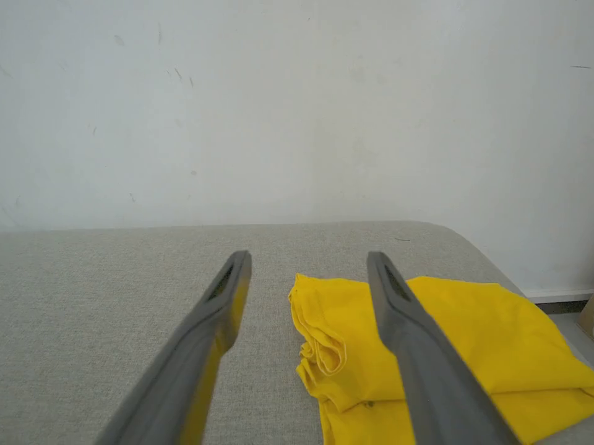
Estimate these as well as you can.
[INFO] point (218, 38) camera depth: 461 mm
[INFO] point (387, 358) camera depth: 209 mm
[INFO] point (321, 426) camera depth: 204 mm
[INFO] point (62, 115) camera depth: 518 mm
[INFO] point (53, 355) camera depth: 251 mm
